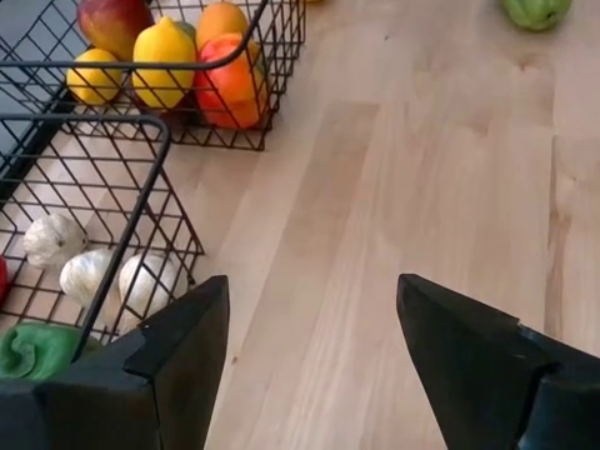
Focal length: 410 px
Input: So which is further, the spot at (436, 176) or the spot at (283, 385)?
Output: The spot at (436, 176) is the more distant one.
Input: How much larger is the depth of the spot at (178, 176) than that of the spot at (443, 381)?
Output: The spot at (178, 176) is farther by 292mm.
Input: Which is the closer of the two, the spot at (508, 156) or the spot at (240, 406)?
Output: The spot at (240, 406) is in front.
Input: What's the distance from my viewpoint to the spot at (265, 129)?
Output: The depth is 385mm.
Input: Can you measure the spot at (178, 176) to the spot at (240, 406)?
Output: It's about 215mm.
Input: How far is it from the spot at (265, 129) over to the spot at (283, 385)?
Output: 230mm
